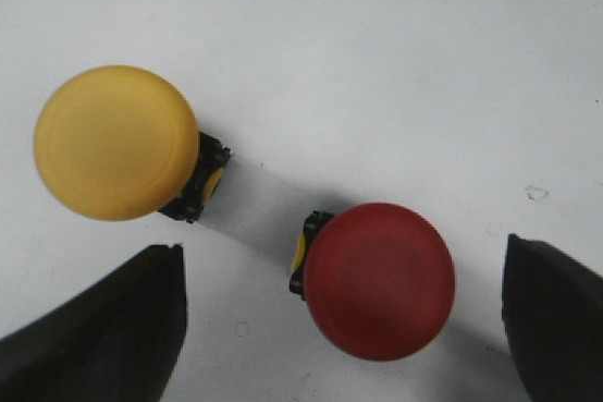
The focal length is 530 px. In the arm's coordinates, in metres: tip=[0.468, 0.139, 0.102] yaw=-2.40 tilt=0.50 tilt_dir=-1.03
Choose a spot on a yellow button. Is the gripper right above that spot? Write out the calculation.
Yellow button: pixel (117, 141)
Going straight down, the gripper lands at: (332, 298)
Error right in the image ≈ -0.053 m
Error up in the image ≈ 0.037 m
Image right, in the arm's axes = (cos(yaw), sin(yaw)) = (cos(-2.40), sin(-2.40)) = (-0.737, -0.675)
Image up, in the arm's axes = (-sin(yaw), cos(yaw)) = (0.675, -0.737)
Move = error right × image right + error up × image up = -0.053 × (-0.737, -0.675) + 0.037 × (0.675, -0.737) = (0.064, 0.009) m
New position = tip + move = (0.468, 0.139) + (0.064, 0.009) = (0.532, 0.148) m
Distance to move = √(0.064² + 0.009²) = 0.065 m
Lined up (within 0.02 m)? 0.065 ≥ 0.02, so no
